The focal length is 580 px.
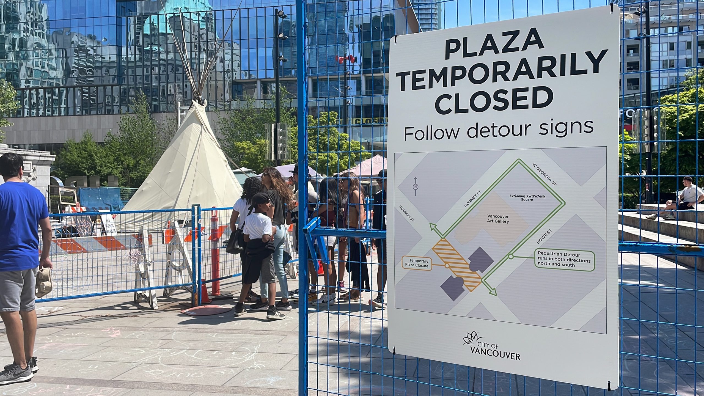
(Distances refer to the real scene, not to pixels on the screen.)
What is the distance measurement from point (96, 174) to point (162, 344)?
5018 cm

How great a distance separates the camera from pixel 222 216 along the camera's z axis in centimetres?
888

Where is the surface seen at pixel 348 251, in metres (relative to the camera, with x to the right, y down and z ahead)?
(-0.03, 0.48, 5.23)

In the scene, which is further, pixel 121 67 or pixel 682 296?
pixel 121 67

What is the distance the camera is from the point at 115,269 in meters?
7.62

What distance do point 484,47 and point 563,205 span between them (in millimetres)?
811

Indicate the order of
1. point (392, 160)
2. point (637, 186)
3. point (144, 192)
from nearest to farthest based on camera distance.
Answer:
point (392, 160) → point (637, 186) → point (144, 192)

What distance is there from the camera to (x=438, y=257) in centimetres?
281

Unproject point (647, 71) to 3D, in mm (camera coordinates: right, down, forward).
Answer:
(1279, -549, 2498)

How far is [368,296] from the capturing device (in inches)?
325

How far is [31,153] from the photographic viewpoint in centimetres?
2256

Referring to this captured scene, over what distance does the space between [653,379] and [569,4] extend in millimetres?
3337

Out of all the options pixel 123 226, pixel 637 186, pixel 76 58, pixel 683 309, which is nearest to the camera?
pixel 637 186

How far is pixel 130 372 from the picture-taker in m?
4.98

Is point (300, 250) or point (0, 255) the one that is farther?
point (0, 255)

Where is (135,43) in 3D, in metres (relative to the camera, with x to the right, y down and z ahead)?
(-24.63, -17.51, 65.62)

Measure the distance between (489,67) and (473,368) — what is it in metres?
3.13

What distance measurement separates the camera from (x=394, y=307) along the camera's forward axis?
9.75 feet

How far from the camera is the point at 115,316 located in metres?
7.31

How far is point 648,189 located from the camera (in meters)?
3.68

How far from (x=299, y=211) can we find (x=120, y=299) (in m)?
6.17

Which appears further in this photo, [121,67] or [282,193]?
[121,67]

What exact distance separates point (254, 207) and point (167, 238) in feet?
5.93
